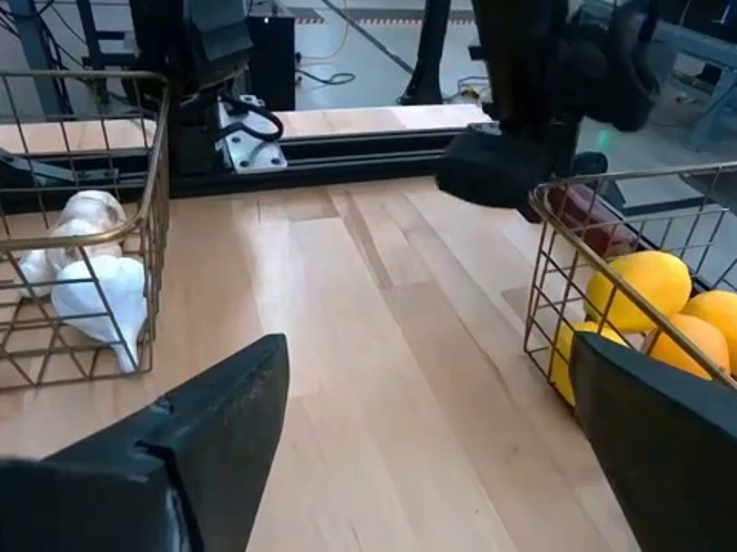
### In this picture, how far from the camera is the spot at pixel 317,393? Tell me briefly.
The depth is 12.5 inches.

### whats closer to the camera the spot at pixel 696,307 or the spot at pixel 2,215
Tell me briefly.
The spot at pixel 696,307 is closer to the camera.

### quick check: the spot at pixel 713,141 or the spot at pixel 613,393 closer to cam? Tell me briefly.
I'd say the spot at pixel 613,393.

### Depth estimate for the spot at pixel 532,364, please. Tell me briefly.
Depth: 13.8 inches.

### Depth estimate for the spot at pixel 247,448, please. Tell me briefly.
Its depth is about 3.3 inches.

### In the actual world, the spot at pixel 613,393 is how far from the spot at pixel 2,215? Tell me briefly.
Somewhere around 19.4 inches.

